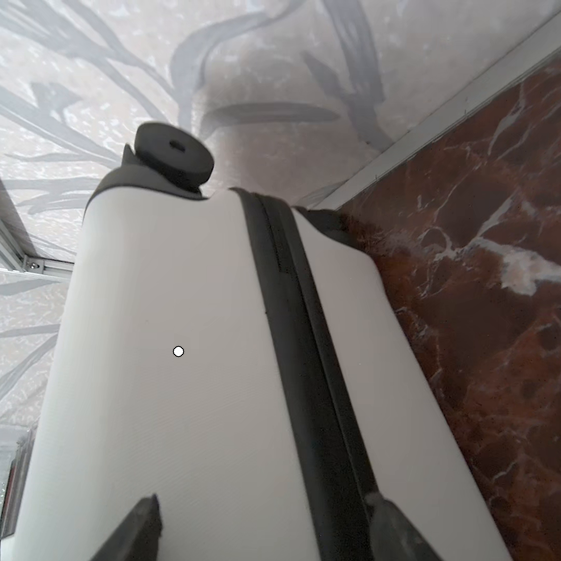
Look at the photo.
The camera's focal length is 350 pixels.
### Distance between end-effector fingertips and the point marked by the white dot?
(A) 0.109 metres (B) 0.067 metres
B

